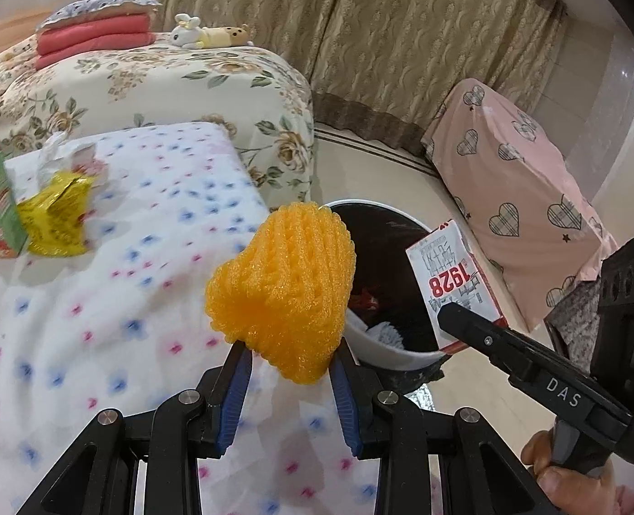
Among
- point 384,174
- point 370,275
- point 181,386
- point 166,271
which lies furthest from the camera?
point 384,174

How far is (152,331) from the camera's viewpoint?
13.8cm

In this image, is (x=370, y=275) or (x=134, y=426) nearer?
(x=134, y=426)

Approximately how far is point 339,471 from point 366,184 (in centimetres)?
141.2

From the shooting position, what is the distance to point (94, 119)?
631 millimetres

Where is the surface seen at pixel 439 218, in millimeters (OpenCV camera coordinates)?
(685, -224, 1458)

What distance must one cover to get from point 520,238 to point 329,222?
4.749ft

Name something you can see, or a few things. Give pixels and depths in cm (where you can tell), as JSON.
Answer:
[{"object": "crumpled yellow wrapper", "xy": [57, 216], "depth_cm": 12.9}, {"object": "trash bin", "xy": [396, 357], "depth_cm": 20.6}, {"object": "orange foam fruit net", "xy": [283, 289]}, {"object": "floral cover", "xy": [155, 93], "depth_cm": 65.1}, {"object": "flower-print cloth", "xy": [73, 339], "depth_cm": 11.3}]

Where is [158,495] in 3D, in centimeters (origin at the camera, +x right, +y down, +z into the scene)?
(-3.1, 4.8, 3.4)

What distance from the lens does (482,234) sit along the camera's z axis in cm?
139.7

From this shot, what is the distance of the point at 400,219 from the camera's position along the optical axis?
346 millimetres

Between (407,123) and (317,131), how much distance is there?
28.29 inches

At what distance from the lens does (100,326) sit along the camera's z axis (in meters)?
0.12

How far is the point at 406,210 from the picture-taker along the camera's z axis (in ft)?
4.50

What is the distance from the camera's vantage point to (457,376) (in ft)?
2.59

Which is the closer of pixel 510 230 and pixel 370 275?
pixel 370 275

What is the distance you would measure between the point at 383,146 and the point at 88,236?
2.09m

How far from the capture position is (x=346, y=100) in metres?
1.76
